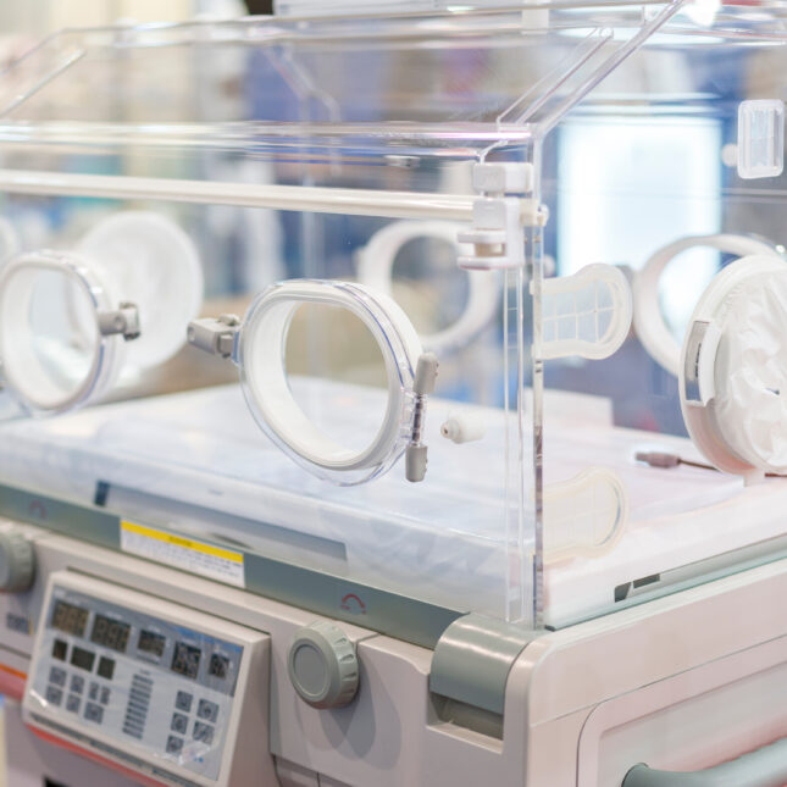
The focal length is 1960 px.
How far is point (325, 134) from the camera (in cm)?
175.6
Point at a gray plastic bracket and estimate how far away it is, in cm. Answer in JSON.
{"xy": [477, 660], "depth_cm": 157.0}
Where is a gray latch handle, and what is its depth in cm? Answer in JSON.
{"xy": [215, 334], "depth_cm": 181.9}
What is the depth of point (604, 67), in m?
1.617
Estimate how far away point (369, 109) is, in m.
2.332
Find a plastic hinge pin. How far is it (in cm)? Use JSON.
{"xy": [420, 416], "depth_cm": 164.9}
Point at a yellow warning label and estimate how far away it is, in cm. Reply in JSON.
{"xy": [183, 553], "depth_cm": 189.2}
